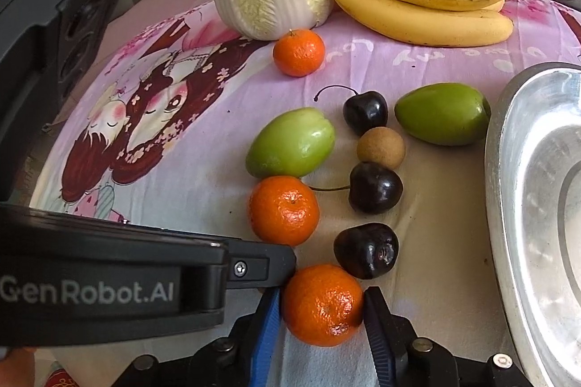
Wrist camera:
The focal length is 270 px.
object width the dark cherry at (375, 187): 2.8 centimeters
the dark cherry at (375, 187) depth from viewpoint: 13.3 centimeters
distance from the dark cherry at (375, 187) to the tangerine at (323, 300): 6.0 centimeters
